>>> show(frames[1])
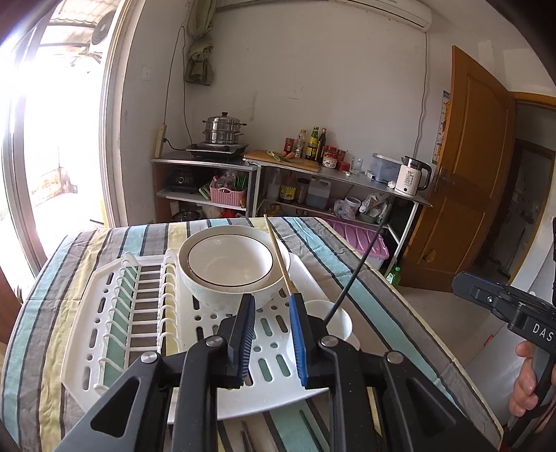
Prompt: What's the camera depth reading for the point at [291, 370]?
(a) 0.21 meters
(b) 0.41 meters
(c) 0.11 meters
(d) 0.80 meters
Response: (a)

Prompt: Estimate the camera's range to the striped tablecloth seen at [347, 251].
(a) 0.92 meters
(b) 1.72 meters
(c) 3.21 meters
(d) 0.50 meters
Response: (d)

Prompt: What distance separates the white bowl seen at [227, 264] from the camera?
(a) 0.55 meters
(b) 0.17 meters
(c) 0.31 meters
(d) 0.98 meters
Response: (c)

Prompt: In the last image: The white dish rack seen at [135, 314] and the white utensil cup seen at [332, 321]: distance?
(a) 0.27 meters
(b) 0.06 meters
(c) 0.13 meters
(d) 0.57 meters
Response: (a)

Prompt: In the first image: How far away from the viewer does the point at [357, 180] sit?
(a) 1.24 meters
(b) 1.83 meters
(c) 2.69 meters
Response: (a)

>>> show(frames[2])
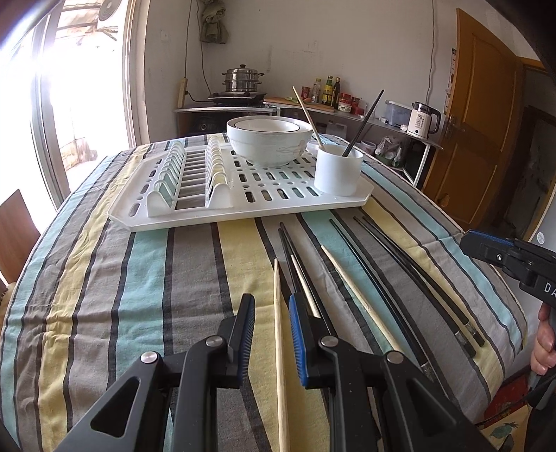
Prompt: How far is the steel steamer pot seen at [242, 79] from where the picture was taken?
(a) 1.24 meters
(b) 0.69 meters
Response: (a)

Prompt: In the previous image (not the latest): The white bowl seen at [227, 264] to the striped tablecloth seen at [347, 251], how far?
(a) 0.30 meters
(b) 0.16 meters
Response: (a)

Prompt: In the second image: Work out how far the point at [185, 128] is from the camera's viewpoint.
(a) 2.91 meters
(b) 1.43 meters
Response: (b)

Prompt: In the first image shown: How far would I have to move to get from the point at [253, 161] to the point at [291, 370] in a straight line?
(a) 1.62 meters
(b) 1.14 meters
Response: (b)

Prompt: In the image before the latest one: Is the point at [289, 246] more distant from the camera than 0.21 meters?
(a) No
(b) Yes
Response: (b)

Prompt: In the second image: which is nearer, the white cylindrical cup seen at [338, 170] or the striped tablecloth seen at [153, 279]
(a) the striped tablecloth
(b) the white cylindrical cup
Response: (a)

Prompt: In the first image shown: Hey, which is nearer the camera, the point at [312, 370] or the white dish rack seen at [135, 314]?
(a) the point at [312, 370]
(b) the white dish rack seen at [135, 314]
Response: (a)

